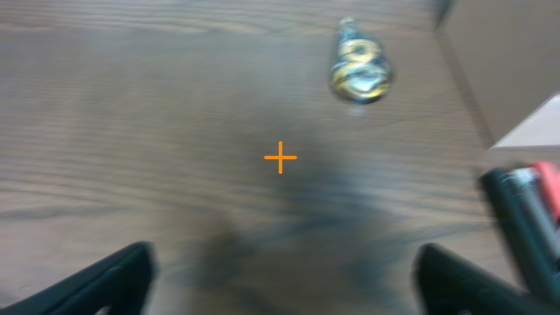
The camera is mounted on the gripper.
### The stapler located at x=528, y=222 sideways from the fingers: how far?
5.7 inches to the right

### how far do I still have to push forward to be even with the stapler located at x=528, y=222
Roughly 2.4 inches

